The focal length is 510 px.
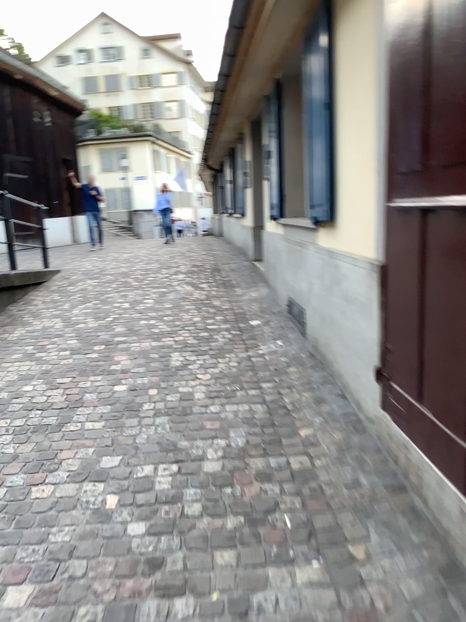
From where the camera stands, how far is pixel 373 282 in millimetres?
2420

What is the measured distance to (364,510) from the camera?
81.3 inches

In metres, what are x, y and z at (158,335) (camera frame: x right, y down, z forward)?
(-0.65, 0.27, 4.52)

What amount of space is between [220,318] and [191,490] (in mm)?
2793

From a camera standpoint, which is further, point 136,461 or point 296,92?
point 296,92

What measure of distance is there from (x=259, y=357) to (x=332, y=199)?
1397 millimetres

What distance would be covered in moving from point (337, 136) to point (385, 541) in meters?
2.04

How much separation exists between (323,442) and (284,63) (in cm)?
339

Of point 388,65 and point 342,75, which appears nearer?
point 388,65

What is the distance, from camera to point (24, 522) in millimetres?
2105

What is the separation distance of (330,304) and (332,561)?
1671 mm

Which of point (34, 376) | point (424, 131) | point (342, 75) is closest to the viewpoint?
point (424, 131)

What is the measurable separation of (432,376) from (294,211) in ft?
8.77

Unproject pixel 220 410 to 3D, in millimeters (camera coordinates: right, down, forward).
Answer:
(-65, 628, 3037)

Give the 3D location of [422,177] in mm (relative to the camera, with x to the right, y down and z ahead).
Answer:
(678, -451, 1830)

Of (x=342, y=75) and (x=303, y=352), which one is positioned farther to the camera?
(x=303, y=352)

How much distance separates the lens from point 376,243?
2.39 meters

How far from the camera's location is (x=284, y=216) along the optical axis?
470 centimetres

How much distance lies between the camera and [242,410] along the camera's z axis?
119 inches

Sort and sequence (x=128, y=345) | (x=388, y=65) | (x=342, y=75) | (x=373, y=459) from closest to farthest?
(x=388, y=65) → (x=373, y=459) → (x=342, y=75) → (x=128, y=345)

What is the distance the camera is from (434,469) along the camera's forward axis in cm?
187

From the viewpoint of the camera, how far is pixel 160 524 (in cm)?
206

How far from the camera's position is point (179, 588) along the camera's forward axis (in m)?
1.74
